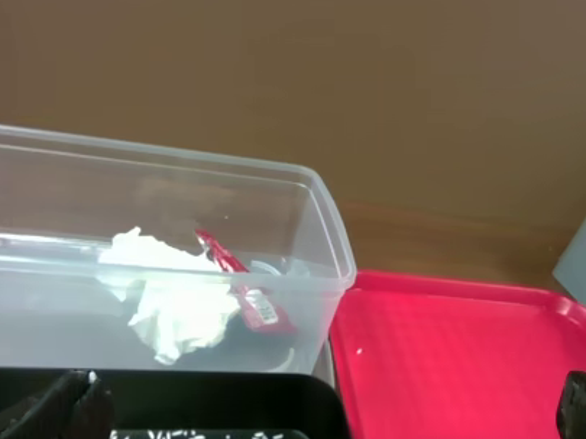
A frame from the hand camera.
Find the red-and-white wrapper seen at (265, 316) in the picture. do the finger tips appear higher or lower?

lower

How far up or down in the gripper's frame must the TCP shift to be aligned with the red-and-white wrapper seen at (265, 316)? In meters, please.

0.105 down

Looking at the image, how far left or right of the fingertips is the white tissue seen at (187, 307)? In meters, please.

0.087 to the left

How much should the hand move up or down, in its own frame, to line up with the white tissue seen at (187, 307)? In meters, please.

0.090 down

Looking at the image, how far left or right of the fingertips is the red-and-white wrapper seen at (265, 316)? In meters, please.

0.043 to the left

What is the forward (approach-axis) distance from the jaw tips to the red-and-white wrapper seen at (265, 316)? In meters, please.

0.169

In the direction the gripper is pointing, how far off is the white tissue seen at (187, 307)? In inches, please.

6.2

